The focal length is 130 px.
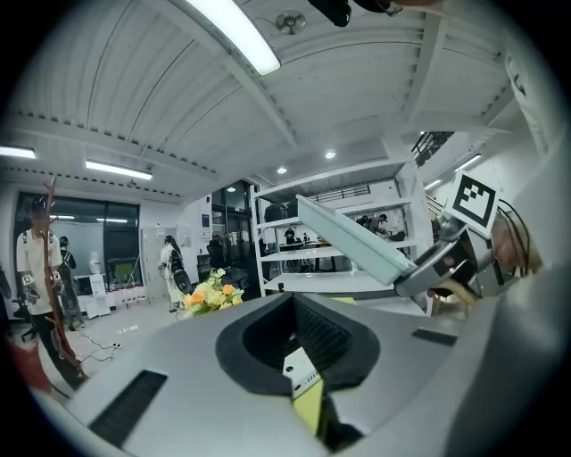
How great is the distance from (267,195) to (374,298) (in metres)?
2.062

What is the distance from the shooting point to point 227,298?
0.407m

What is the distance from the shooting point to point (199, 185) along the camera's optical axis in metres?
3.117

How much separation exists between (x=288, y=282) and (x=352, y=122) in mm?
2672

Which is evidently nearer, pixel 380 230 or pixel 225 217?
pixel 380 230

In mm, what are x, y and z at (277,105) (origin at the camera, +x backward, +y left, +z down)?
(-1384, 147, -1592)

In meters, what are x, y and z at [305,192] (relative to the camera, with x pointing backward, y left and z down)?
(-1.917, -0.251, -0.527)

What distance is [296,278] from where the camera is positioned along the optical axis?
187.3cm

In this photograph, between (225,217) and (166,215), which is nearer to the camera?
(166,215)

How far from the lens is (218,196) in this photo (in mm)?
5452

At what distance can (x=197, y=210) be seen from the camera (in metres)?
4.138

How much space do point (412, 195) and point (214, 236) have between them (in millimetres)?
5721

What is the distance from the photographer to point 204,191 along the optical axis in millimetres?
3144

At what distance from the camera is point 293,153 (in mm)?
2183

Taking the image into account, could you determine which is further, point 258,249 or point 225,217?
point 225,217

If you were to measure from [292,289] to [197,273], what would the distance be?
3389 mm

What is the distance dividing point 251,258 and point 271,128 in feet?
7.335

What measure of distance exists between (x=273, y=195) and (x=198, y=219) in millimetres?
3683

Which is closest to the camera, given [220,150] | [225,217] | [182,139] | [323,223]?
[323,223]

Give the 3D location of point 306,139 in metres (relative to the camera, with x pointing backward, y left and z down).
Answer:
(-2.054, -0.310, -1.523)

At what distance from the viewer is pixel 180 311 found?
203.8 centimetres

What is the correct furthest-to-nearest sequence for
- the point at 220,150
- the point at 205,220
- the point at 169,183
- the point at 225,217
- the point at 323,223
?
the point at 225,217
the point at 205,220
the point at 169,183
the point at 220,150
the point at 323,223

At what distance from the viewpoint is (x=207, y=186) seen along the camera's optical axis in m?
3.047
